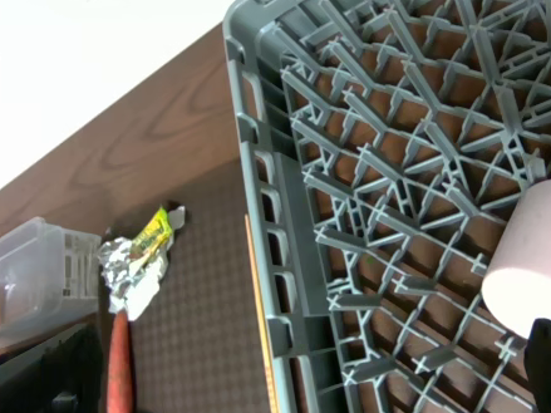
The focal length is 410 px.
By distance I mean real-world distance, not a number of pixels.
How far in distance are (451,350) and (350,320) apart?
9.7cm

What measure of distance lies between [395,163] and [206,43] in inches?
14.59

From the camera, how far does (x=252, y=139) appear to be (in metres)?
0.393

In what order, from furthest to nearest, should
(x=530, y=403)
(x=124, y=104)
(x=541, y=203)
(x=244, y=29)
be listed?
(x=124, y=104), (x=244, y=29), (x=530, y=403), (x=541, y=203)

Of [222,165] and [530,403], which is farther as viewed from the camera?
[222,165]

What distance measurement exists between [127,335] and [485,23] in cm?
55.4

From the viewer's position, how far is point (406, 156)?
1.216 feet

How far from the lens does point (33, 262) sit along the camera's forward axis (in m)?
0.722

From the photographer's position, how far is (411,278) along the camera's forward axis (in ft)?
1.071

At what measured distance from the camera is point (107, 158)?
0.699 m

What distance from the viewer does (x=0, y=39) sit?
1.908 feet

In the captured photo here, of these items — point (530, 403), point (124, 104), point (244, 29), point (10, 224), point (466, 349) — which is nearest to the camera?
point (530, 403)

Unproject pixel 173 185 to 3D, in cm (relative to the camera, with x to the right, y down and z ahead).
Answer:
(-13.9, -3.0, 58.5)

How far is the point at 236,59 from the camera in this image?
421 millimetres

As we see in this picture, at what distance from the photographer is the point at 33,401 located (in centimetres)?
8.0

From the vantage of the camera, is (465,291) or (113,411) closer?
(465,291)

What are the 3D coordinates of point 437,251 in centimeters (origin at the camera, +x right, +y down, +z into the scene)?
(14.3, 4.0, 34.6)

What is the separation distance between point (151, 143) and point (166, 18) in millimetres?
180

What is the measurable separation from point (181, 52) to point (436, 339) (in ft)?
1.783

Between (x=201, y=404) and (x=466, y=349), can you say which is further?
(x=201, y=404)

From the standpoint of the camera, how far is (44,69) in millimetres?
638

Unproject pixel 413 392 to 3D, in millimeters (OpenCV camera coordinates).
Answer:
(117, 157, 332)

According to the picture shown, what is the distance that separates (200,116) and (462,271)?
16.05 inches
